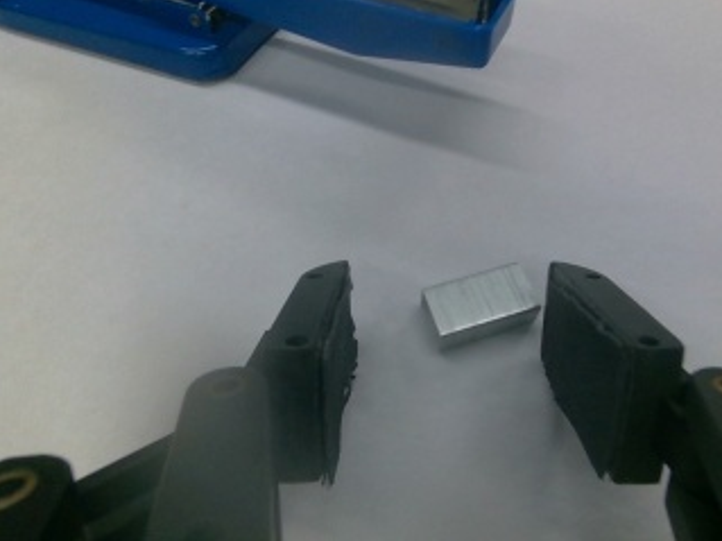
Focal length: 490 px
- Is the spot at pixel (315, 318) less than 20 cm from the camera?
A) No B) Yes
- B
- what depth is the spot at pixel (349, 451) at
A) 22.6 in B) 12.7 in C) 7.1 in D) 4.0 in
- D
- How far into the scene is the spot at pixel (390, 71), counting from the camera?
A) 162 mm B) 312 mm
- A
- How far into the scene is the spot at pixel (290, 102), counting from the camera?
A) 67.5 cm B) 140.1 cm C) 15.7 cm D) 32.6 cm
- C
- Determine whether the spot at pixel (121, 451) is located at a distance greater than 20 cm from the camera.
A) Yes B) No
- B
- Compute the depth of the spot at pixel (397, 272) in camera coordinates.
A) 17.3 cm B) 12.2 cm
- B
